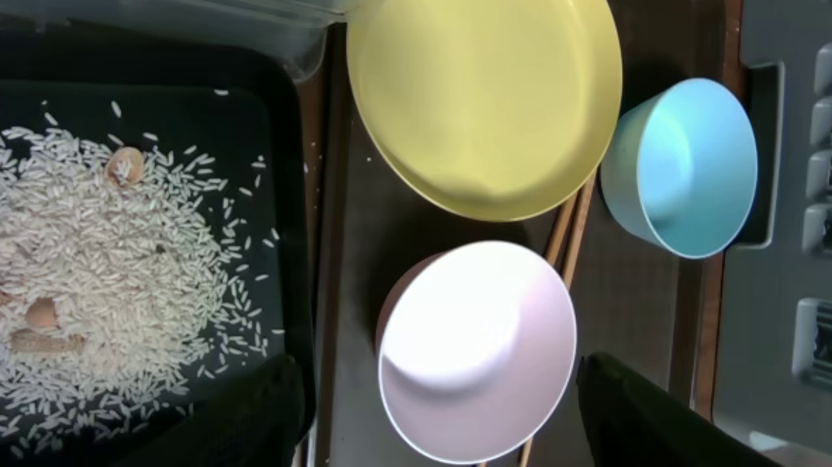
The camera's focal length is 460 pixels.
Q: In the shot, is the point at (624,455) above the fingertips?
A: No.
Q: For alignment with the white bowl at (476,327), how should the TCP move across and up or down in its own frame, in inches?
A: It's 1.0 inches right and 4.6 inches down in the gripper's frame.
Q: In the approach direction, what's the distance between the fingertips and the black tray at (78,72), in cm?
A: The black tray at (78,72) is 13.1 centimeters ahead.
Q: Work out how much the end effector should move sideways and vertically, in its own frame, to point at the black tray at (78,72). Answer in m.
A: To center the black tray at (78,72) on the tool axis, the gripper moves 0.155 meters left and 0.042 meters up.
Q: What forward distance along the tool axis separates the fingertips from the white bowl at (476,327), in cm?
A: 15.5 centimeters more.
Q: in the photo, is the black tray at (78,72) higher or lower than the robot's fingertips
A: In the photo, the black tray at (78,72) appears higher than the robot's fingertips.
